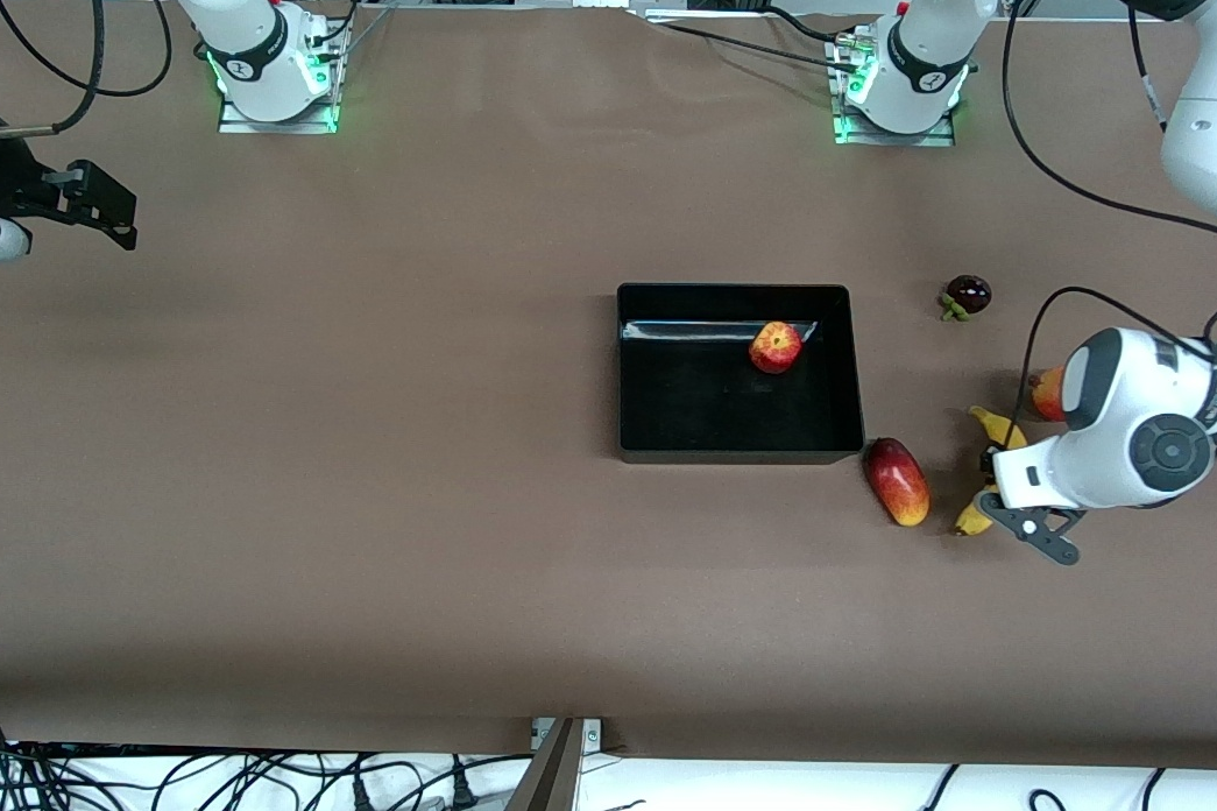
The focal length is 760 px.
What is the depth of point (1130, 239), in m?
1.19
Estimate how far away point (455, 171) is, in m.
1.24
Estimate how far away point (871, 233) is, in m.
1.20
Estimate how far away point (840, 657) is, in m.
0.99
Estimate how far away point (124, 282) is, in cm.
116.9
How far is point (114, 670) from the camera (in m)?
0.99
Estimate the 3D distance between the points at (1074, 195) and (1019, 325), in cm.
25.6
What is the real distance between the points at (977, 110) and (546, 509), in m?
0.97
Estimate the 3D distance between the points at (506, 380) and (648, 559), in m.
0.33
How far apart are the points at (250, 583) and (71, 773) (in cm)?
30.4
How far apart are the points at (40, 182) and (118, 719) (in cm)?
71.8
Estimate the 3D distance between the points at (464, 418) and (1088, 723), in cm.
91.2
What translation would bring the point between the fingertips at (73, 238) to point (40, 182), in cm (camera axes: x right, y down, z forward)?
4.0, -2.2, -9.8
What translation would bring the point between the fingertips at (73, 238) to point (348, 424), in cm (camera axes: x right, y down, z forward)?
11.4, 18.3, 42.4
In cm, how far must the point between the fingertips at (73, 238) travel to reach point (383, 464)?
50.0
